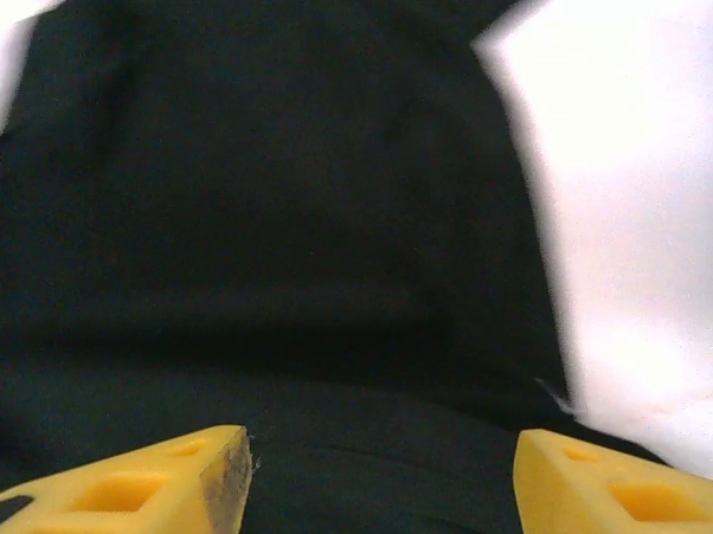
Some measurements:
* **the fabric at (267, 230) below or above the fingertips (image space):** Above.
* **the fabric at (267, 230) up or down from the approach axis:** Down.
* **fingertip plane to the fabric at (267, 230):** 24.5 centimeters.
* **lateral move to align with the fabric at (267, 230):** 8.2 centimeters left.
